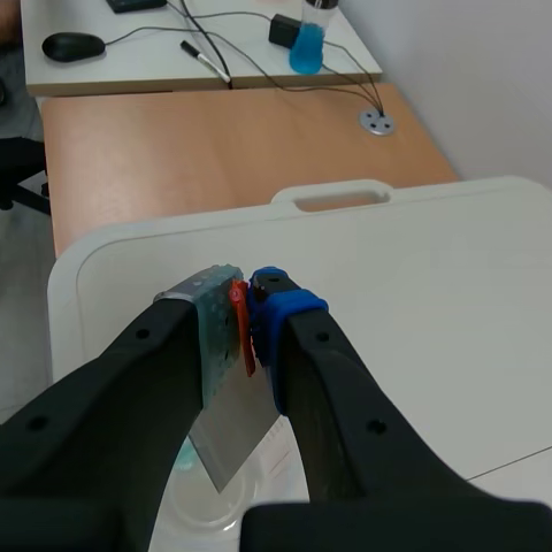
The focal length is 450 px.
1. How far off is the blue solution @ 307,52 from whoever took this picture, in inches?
34.1 inches
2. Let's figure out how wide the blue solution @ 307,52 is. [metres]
0.058 metres
